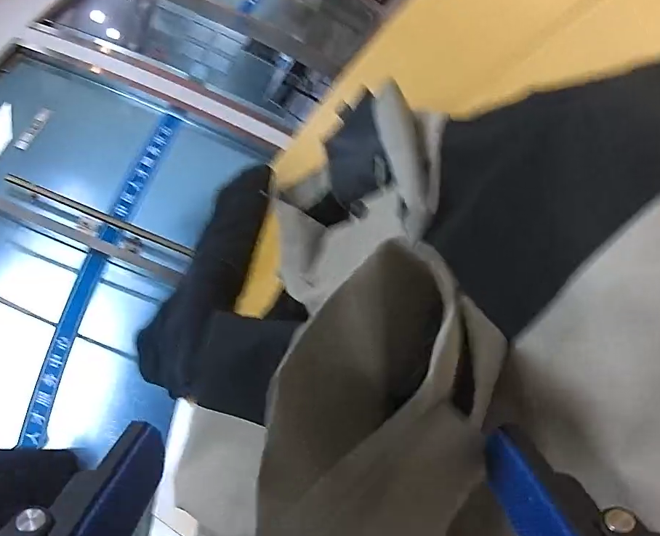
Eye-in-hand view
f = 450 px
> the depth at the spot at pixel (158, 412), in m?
About 1.67 m
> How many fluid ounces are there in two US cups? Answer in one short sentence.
Two US cups equal 16 US fluid ounces.
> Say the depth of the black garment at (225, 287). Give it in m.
About 0.73 m
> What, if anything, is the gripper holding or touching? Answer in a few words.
Grey-beige fabric, apparently touching it
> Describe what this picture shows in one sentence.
A tilted, slightly blurry view shows grey-beige and black fabric heaped on a yellowish surface, with glass doors bearing a blue strip of white writing in the background.
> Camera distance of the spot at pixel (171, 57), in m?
About 2.58 m
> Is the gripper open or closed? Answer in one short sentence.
The gripper is open, with its two fingers wide apart.
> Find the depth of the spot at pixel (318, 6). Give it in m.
About 3.28 m
